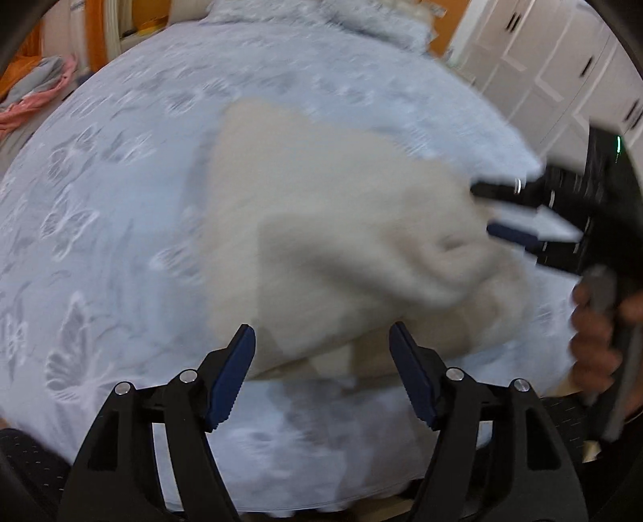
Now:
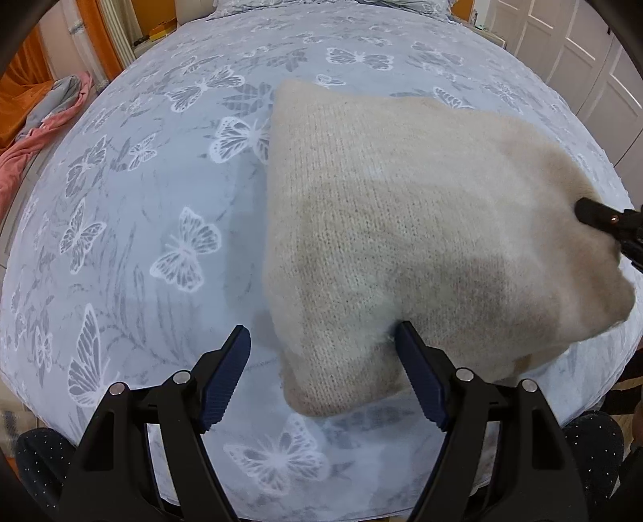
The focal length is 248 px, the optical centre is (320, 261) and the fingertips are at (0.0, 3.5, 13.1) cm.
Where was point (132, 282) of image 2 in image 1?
[130, 271]
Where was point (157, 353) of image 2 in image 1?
[159, 343]
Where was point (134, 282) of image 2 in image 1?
[133, 271]
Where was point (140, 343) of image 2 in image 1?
[138, 333]
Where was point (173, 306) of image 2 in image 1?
[178, 296]
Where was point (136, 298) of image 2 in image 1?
[135, 287]
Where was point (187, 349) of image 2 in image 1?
[194, 337]
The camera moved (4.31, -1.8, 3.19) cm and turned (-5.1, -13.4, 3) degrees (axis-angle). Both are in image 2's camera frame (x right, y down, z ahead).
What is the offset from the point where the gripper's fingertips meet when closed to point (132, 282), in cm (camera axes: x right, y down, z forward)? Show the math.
Match in image 1: (130, 271)
Lens distortion: too large to triangulate
Estimated depth: about 16.8 cm
Right of the camera: about -16.3 cm
Down from the camera: about 1.8 cm
From the fingertips = (right, down, depth) - fingertips = (-16.3, 1.8, 16.8) - (0.0, 3.5, 13.1) = (-16.3, -1.7, 3.7) cm
Between the fingers? no
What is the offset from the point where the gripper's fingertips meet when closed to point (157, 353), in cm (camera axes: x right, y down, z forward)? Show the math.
Match in image 1: (159, 343)
Lens distortion: too large to triangulate
Estimated depth: about 14.6 cm
Right of the camera: about -12.2 cm
Down from the camera: about 7.0 cm
From the fingertips = (right, down, depth) - fingertips = (-12.2, 7.0, 14.6) - (0.0, 3.5, 13.1) = (-12.2, 3.5, 1.5) cm
Between the fingers? no
